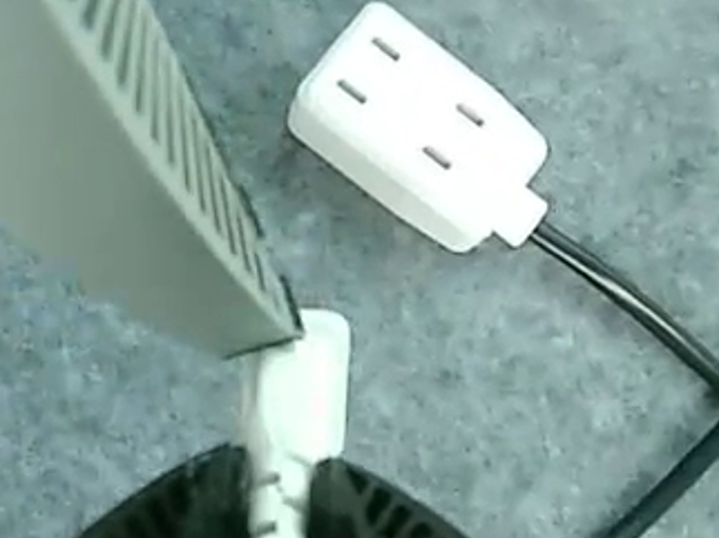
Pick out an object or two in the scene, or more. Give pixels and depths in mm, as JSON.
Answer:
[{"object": "held plug", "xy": [298, 391], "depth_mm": 135}, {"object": "outlet socket", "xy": [420, 123], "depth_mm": 206}]

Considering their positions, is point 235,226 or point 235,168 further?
point 235,168

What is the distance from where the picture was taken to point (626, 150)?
0.763 ft

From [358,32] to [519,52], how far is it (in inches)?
1.80

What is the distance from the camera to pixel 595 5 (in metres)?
0.241

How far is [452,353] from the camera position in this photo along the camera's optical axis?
21.5 centimetres

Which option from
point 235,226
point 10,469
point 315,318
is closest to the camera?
point 235,226

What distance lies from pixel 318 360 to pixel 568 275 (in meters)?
0.099

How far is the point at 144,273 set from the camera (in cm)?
11.7

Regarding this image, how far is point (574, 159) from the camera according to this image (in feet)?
0.756

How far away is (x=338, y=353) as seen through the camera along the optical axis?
5.60 inches

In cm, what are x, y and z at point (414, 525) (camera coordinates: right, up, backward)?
(0.6, -2.9, -11.4)

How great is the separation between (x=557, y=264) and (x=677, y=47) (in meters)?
0.063

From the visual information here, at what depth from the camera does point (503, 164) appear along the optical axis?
208mm

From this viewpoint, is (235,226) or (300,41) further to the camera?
(300,41)

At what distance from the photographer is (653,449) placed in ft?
0.710

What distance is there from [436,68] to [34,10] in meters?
0.136

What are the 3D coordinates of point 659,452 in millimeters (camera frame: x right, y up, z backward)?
(65, -39, -216)
